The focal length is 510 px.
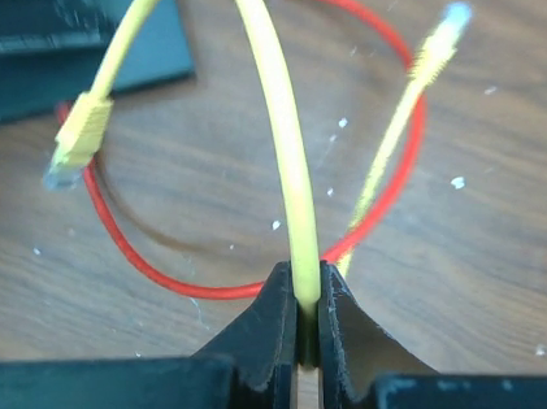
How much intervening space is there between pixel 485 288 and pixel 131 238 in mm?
218

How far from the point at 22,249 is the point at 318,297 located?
240 mm

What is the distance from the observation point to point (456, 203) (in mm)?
312

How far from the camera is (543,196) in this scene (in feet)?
1.034

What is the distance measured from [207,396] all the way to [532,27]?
1.152ft

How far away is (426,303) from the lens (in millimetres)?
311

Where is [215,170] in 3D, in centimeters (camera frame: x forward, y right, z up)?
(30.5, -3.4, 2.0)

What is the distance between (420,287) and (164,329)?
156 mm

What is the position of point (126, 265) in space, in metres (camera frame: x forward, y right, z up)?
(0.302, -0.084, -0.035)

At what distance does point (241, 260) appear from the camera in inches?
12.02

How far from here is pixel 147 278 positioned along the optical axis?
0.303m

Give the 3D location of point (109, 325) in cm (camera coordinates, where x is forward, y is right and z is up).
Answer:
(30.1, -9.4, -7.0)

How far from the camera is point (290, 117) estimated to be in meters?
0.112

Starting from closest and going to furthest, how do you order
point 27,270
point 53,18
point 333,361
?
point 333,361 < point 53,18 < point 27,270

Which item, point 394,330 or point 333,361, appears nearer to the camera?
point 333,361

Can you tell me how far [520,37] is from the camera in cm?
31.4

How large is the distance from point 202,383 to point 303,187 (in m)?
0.080

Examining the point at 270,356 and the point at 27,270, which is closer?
the point at 270,356

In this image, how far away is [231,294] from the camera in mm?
301

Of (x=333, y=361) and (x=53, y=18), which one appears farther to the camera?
(x=53, y=18)

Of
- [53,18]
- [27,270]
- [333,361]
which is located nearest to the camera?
[333,361]

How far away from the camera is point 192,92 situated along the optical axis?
0.997ft
